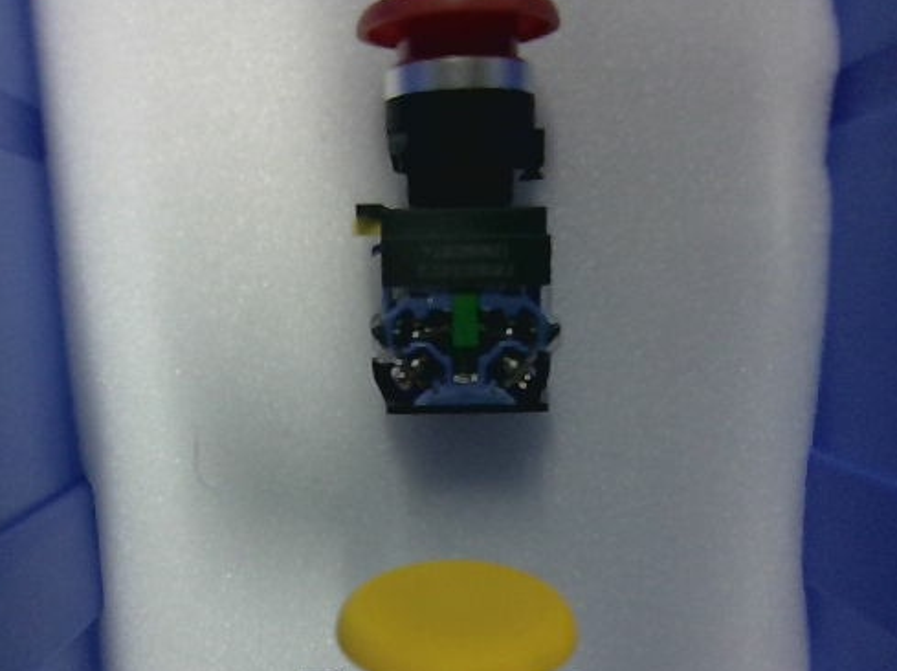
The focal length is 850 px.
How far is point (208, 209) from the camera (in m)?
0.190
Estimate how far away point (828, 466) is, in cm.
18.8
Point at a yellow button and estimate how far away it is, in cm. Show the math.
Pixel: (452, 626)
Opposite edges: (338, 627), (576, 627)
Apparent size = 576 − 338 = 238 px
Actual size ≈ 4.1 cm
Depth = focal length × actual size / apparent size = 850 × 4.1 / 238 = 14.6 cm
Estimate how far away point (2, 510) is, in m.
0.162
